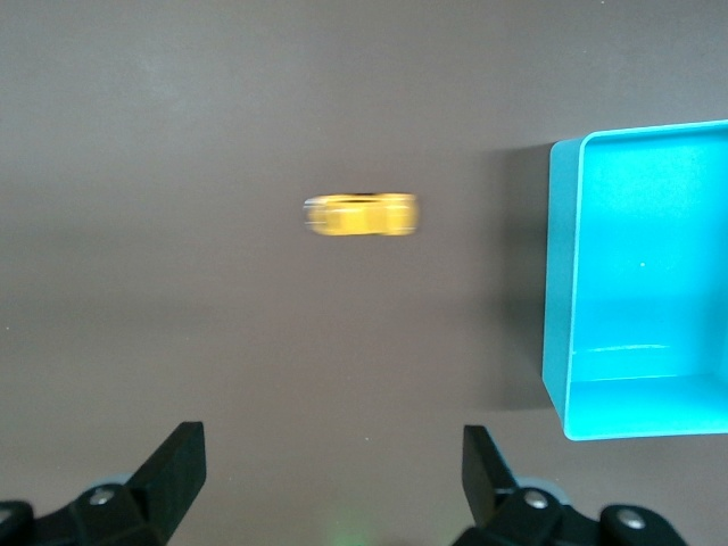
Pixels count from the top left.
Horizontally, the teal bin at pixel (560,286) is offset from the gripper to the right.
For the fingertips to be even with the teal bin at pixel (560,286), the arm must advance 12.2 inches.
For the fingers to point right at the teal bin at pixel (560,286), the wrist-cam view says move up.
